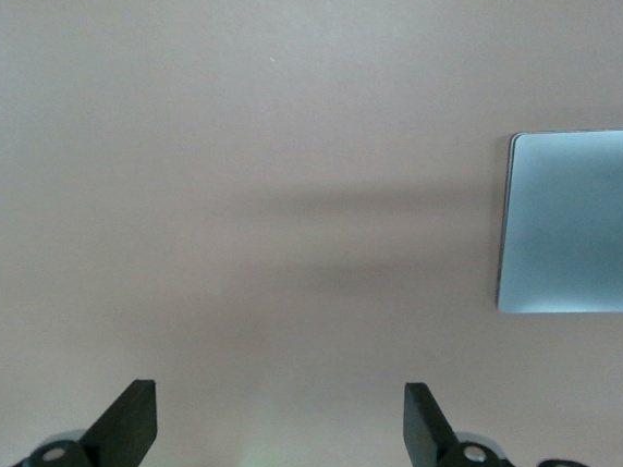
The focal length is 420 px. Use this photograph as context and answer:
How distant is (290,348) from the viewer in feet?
1.776

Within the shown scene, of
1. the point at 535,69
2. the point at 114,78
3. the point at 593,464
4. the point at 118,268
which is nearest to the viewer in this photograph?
the point at 535,69

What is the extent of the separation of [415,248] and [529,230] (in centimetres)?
12.6

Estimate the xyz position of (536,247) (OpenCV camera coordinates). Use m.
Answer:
(0.254, 0.016, 0.475)

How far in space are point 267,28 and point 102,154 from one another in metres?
0.233

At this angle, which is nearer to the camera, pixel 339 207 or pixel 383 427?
pixel 339 207

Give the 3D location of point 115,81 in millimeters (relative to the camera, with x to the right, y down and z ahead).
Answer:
(-213, -166, 454)

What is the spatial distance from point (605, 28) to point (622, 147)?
0.393 feet

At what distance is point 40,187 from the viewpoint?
497 millimetres

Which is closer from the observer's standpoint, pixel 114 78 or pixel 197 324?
pixel 114 78

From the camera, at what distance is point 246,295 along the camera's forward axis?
52.2 cm

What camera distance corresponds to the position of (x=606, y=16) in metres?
0.407

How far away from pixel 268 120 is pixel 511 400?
0.463m

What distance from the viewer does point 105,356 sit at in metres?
0.564

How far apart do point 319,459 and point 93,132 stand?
20.42 inches

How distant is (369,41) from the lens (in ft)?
1.401

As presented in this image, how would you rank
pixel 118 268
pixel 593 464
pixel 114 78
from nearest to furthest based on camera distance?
1. pixel 114 78
2. pixel 118 268
3. pixel 593 464

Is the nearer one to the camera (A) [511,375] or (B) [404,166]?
(B) [404,166]

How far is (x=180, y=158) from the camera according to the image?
47.6 centimetres

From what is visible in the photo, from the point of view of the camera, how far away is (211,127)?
46.3 cm

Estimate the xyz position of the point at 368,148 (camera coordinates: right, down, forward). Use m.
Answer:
(0.062, -0.092, 0.459)

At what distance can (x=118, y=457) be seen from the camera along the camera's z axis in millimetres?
121

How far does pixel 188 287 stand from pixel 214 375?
129mm
